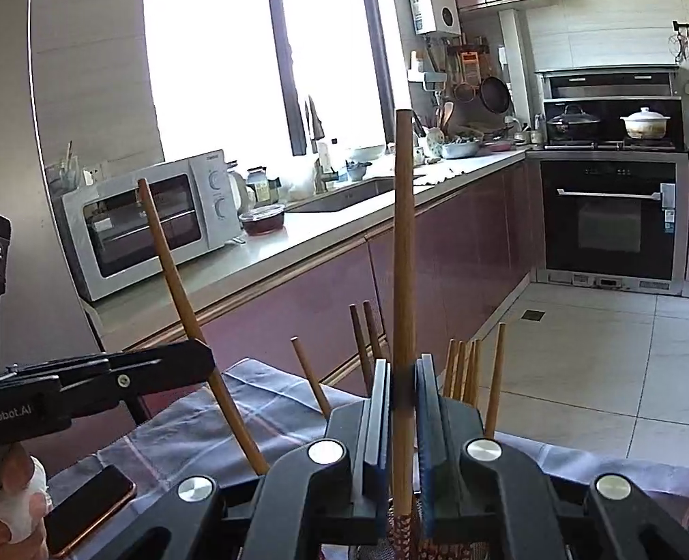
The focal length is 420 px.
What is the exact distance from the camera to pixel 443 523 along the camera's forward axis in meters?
0.07

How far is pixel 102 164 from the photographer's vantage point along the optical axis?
1.09 metres

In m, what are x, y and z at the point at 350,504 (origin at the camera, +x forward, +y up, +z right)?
(0.071, -0.042, 0.000)

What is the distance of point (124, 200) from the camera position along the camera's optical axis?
2.801ft

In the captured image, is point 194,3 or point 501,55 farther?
point 501,55

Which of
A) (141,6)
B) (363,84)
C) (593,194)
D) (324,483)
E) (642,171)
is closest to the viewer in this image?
(324,483)

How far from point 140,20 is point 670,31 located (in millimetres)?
2705

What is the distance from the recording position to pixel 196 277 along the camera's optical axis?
0.88m

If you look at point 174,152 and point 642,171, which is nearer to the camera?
point 174,152

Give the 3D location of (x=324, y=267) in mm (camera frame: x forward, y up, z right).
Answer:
(1054, 32, -51)

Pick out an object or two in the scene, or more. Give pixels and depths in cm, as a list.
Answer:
- phone [86,507]: 37.6 cm

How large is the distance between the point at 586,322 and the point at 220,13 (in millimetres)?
2191

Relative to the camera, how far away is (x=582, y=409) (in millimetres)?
1296

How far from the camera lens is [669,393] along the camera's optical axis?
1.19 meters

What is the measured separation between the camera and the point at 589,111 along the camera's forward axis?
201.2 centimetres

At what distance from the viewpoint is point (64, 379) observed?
12.5 centimetres

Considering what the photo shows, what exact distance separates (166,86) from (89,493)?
135.7cm

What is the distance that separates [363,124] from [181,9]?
1213mm
